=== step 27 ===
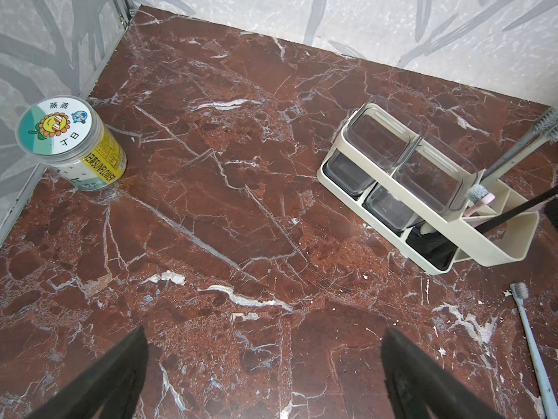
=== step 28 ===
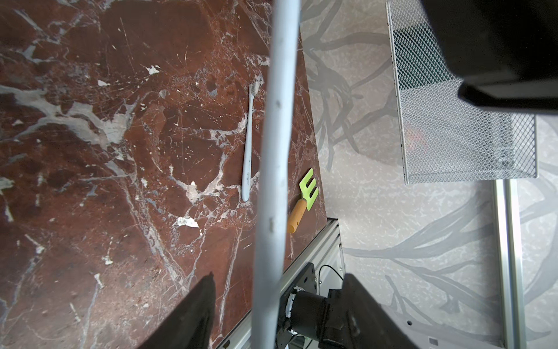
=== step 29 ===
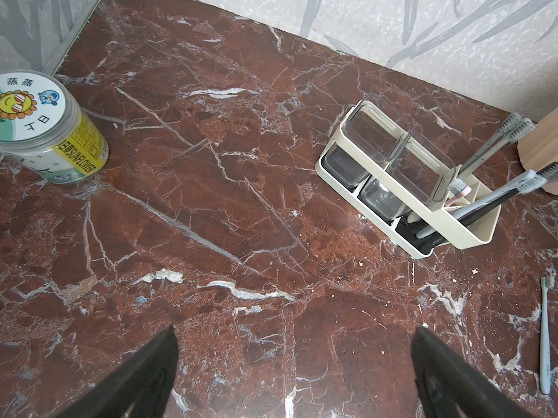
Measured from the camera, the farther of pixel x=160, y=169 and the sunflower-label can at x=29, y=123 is pixel x=160, y=169.
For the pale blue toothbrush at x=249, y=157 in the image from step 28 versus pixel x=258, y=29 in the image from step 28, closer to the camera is the pale blue toothbrush at x=249, y=157 in the image from step 28.
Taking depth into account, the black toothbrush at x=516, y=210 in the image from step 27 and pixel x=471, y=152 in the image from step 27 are 23.4 centimeters apart.
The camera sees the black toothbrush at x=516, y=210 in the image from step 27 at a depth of 27.2 centimeters.
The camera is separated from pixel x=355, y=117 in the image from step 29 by 31.7 centimeters.
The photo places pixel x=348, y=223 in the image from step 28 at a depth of 61.5 centimeters.
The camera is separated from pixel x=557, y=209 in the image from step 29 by 47.8 centimeters.
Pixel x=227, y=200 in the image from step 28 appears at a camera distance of 27.5 centimeters.
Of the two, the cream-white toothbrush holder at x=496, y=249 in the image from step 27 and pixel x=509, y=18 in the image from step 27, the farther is pixel x=509, y=18 in the image from step 27.
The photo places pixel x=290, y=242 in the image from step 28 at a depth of 39.5 centimeters.
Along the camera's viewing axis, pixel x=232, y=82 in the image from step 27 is 42.3 centimeters out.
